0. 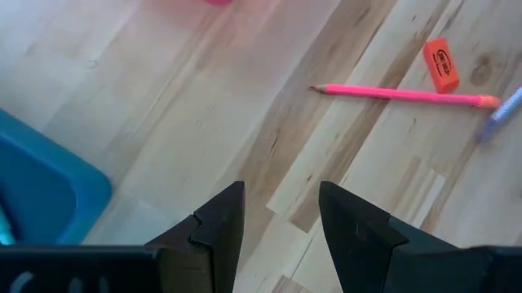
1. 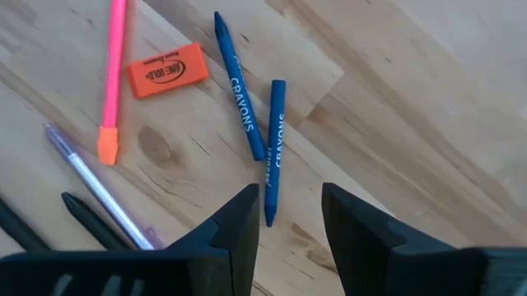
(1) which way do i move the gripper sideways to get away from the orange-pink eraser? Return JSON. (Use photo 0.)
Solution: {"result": "left"}
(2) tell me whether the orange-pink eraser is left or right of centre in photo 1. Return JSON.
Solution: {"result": "left"}
